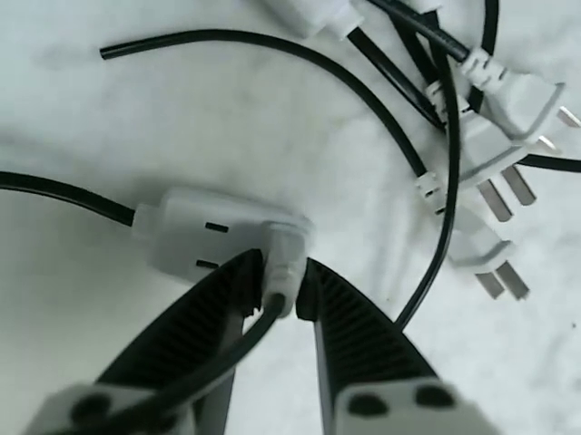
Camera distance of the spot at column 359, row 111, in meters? 0.133m
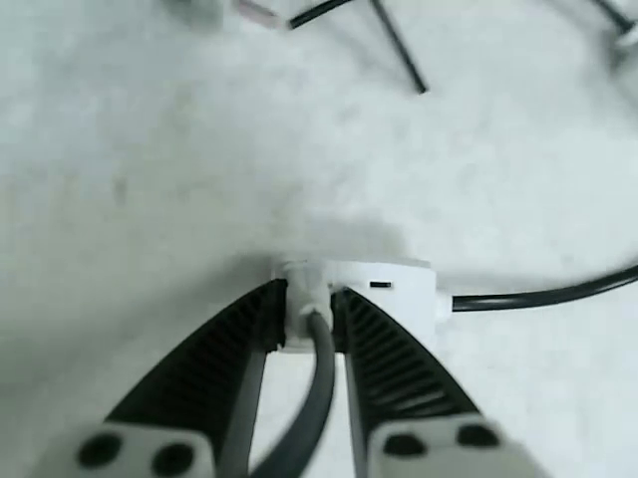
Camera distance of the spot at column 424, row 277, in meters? 0.140m
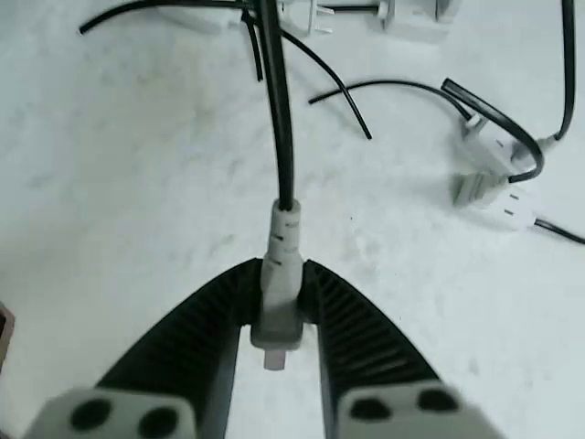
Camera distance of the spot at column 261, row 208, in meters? 0.294m
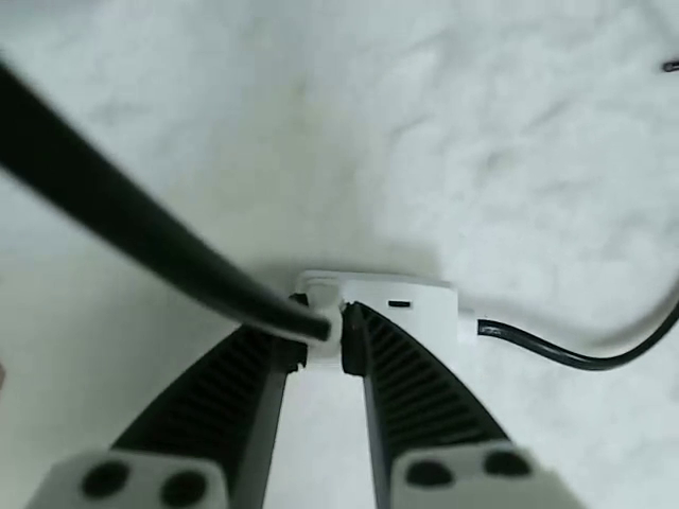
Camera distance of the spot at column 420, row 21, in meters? 0.151m
